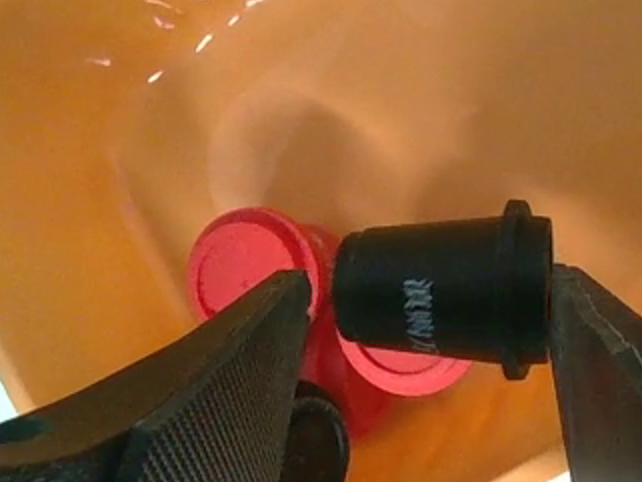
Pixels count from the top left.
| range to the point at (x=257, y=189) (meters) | 0.242 |
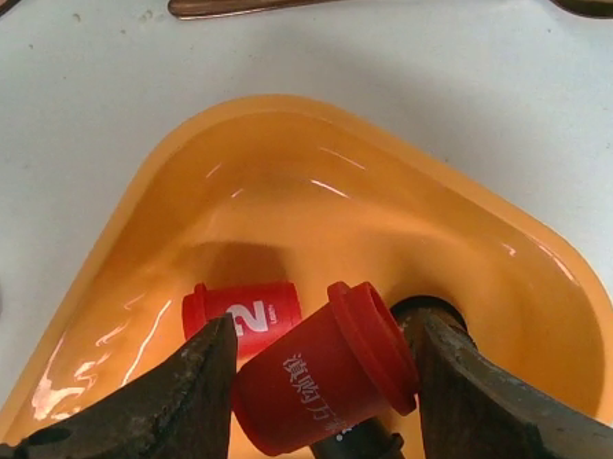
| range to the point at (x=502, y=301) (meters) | 0.214 |
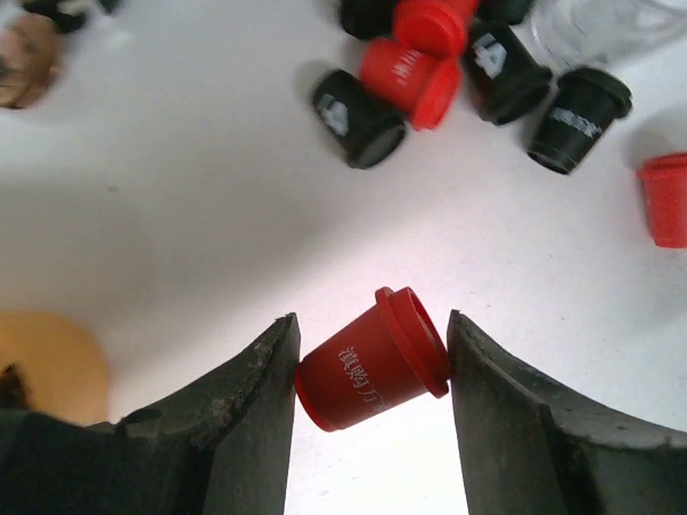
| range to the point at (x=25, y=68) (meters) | 0.218 |
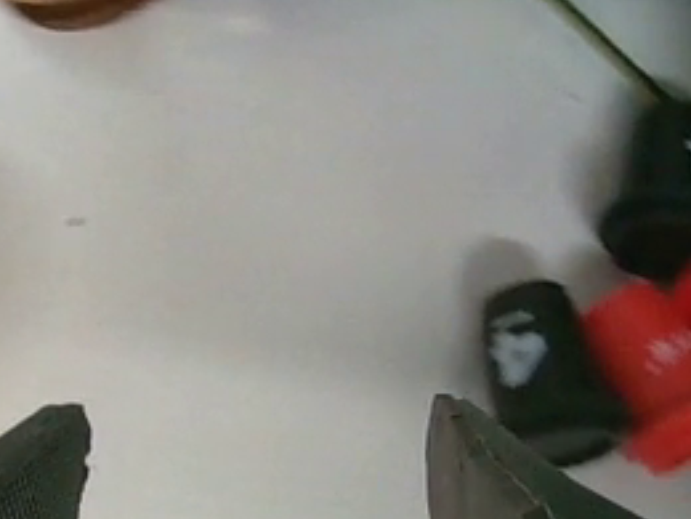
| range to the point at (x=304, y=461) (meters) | 0.273 |
